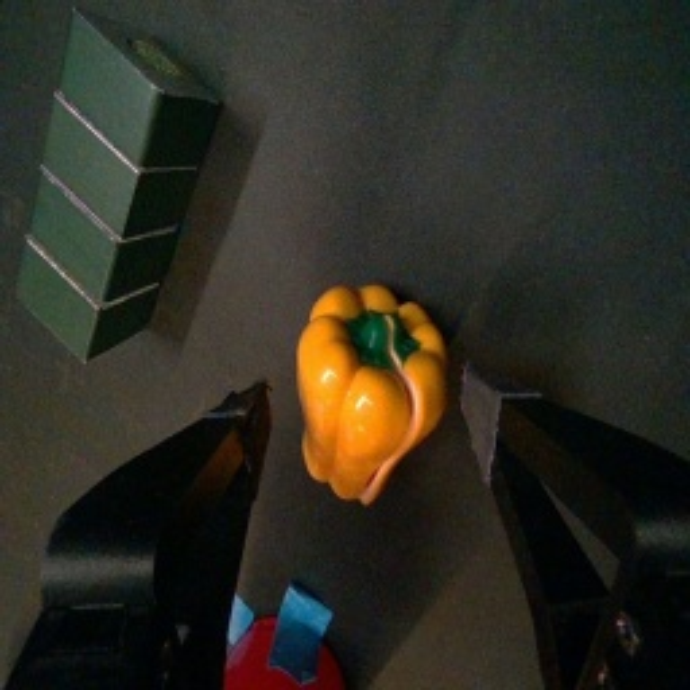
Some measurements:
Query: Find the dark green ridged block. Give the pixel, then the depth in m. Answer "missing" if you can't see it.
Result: (114, 187), 0.14 metres
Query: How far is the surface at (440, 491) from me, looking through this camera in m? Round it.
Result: 0.18 metres from the camera.
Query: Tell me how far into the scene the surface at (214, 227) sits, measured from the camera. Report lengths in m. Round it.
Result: 0.17 metres, roughly.
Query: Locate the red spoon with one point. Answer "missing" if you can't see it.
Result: missing
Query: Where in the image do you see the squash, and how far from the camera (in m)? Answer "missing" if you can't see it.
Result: (367, 386), 0.12 metres
